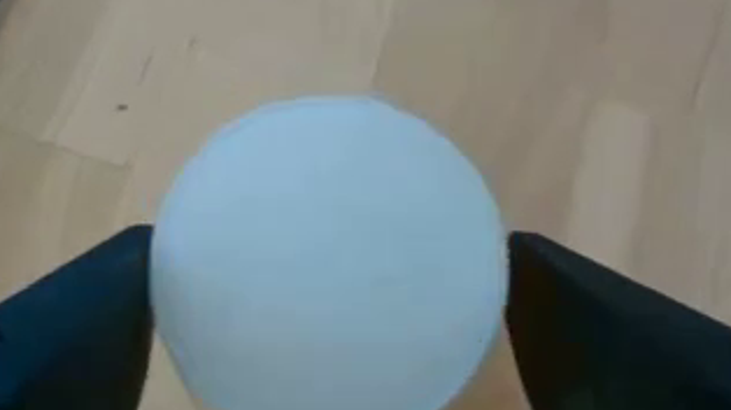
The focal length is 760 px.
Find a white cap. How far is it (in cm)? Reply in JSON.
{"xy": [329, 252], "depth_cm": 9.1}
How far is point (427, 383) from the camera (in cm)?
8.8
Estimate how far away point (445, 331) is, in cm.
8.9
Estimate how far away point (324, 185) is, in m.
0.093
